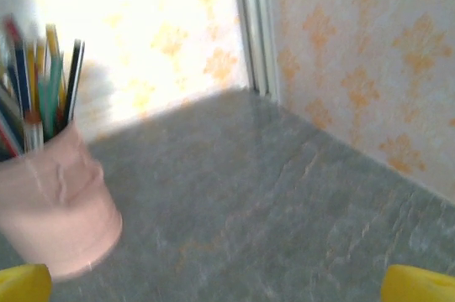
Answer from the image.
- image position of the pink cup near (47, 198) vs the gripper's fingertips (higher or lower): higher
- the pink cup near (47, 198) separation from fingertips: 8 inches
